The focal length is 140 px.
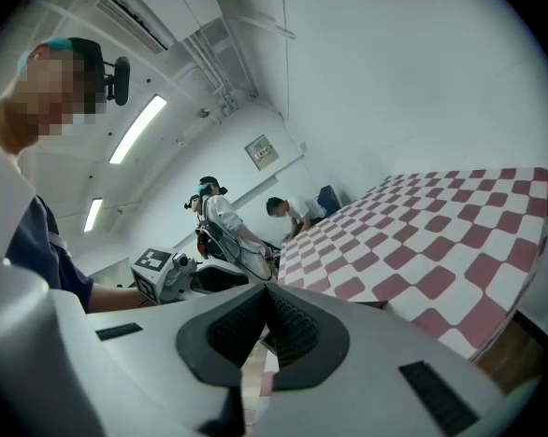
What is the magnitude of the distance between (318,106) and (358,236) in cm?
131.0

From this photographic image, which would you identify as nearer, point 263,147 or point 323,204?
point 323,204

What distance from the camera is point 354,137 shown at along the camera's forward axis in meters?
0.994

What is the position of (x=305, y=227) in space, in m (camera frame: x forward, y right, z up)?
(1.725, 0.387, -0.110)

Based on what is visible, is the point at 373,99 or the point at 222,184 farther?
the point at 222,184

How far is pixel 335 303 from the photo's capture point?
0.082 meters

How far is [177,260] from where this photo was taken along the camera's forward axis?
218 millimetres

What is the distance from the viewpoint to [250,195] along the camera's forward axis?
2.748 meters

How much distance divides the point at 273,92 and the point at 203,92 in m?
1.192

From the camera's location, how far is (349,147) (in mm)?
1166

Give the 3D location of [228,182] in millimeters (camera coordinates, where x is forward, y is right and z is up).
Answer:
(2681, -902, 718)

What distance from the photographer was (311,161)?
2.460 m

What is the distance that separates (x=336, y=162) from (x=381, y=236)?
1.476 metres

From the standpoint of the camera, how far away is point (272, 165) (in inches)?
101.75

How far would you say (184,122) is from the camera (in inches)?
81.03

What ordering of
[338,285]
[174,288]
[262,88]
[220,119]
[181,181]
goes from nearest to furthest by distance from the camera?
[174,288], [338,285], [262,88], [220,119], [181,181]

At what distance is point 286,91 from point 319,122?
2.129 feet

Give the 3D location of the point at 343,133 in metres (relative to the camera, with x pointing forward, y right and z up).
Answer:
(1.092, 0.637, 0.766)

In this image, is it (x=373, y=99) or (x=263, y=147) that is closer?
(x=373, y=99)

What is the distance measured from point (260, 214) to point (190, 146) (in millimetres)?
2136

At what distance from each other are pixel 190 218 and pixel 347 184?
306.0cm

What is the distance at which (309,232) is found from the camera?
37.72 inches

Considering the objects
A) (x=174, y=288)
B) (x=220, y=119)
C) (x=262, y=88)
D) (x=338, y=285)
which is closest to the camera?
(x=174, y=288)
